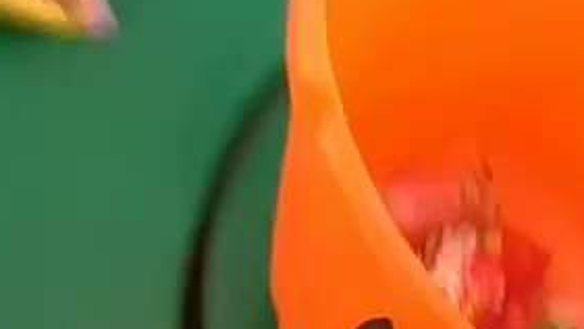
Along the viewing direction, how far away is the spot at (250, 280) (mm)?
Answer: Around 238 millimeters.
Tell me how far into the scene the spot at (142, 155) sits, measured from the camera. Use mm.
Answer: The camera is 256 millimeters from the spot at (142, 155).
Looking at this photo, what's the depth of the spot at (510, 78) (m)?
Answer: The depth is 0.225 meters.
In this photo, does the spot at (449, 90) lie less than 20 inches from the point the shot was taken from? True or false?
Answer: True.
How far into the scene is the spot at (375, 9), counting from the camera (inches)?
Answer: I'd estimate 7.2 inches.
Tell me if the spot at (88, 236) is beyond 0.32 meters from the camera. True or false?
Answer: False.
